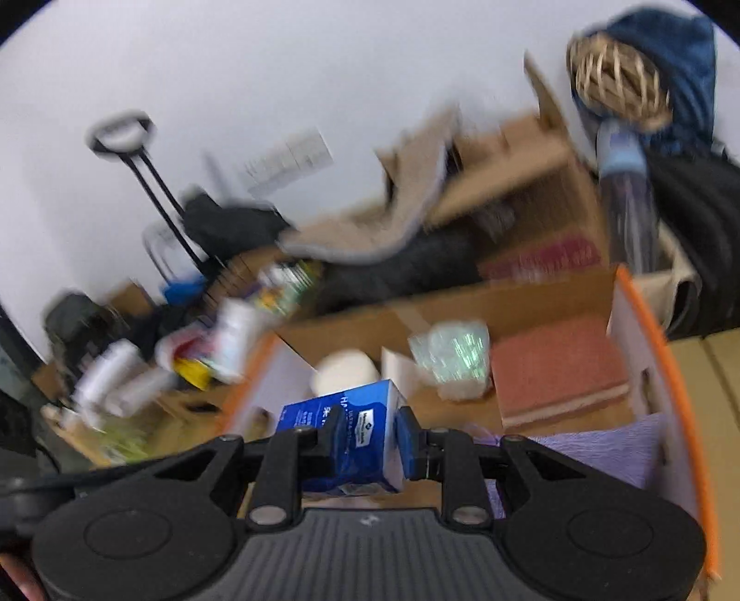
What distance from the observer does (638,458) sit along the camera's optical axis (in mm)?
137

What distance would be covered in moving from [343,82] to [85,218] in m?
1.156

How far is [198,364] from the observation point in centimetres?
37.6

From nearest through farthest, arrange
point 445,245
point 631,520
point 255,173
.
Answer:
point 631,520 → point 445,245 → point 255,173

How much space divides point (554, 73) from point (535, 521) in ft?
2.610

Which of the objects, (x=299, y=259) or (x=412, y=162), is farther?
(x=299, y=259)

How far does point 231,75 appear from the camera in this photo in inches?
24.26

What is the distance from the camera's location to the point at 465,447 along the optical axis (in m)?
0.089

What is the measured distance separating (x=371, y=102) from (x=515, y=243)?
0.500m

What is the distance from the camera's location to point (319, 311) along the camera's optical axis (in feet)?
1.308

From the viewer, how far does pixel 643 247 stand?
0.275 m

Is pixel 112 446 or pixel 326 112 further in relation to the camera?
pixel 326 112

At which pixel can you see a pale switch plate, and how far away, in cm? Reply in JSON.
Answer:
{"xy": [289, 160], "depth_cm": 76.3}

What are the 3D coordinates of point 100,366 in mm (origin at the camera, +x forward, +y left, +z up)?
(443, 454, -55)

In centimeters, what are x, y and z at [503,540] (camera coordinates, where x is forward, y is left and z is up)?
(4.6, -2.2, -3.4)

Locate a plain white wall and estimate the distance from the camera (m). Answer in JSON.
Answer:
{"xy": [324, 70], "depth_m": 0.592}

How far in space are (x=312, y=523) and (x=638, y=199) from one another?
0.424m

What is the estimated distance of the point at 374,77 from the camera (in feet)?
1.933

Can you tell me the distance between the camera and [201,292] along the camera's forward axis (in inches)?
26.26
